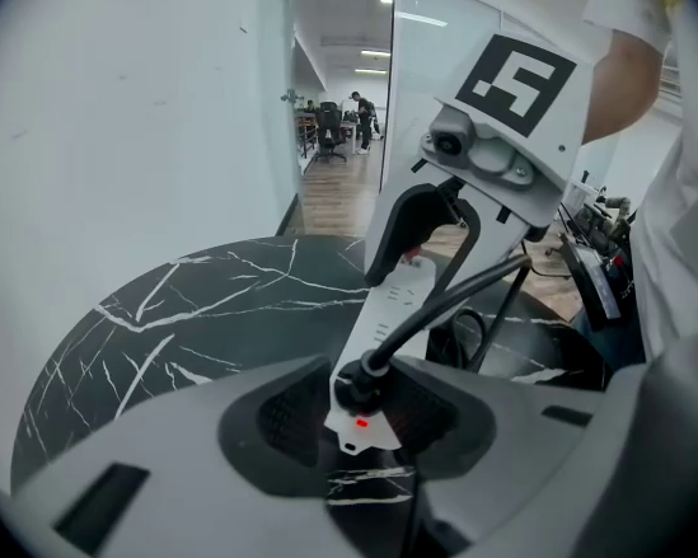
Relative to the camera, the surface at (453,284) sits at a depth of four inches.
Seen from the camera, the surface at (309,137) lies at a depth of one hundred thirteen inches.
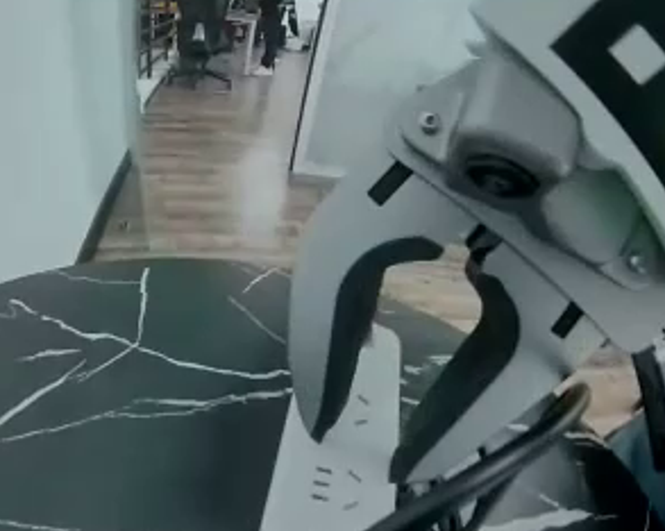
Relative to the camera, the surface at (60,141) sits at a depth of thirty-five inches.
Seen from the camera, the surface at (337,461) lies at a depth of five inches.
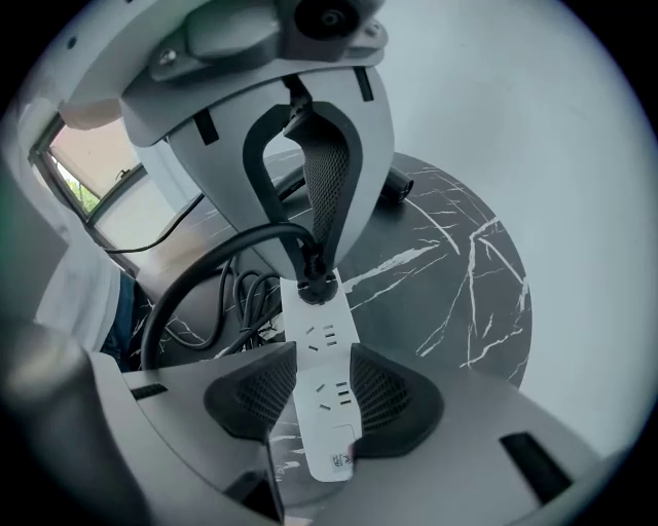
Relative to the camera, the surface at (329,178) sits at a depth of four inches.
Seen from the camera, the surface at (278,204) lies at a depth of three inches.
